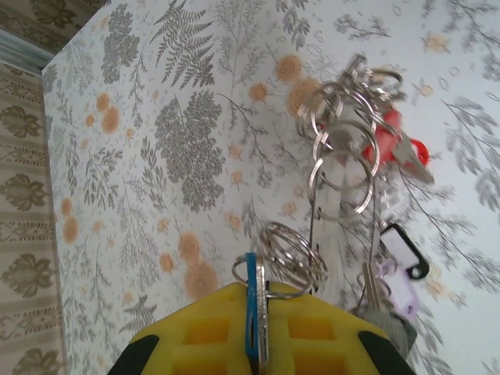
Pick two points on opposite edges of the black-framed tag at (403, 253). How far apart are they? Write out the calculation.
True span ≈ 1.7 cm
Endpoints: (395, 260), (414, 245)
Span in the image = √((414 − 395)² + (260 − 245)²) = 24 px
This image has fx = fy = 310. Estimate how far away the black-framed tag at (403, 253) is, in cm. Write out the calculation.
Distance = focal length × true span / span in the image = 310 × 1.7 / 24 = 22.0 cm
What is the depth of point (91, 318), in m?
0.42
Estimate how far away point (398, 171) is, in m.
0.24
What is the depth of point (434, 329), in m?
0.22
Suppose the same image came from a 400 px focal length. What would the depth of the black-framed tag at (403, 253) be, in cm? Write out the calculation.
Distance = focal length × true span / span in the image = 400 × 1.7 / 24 = 28.3 cm
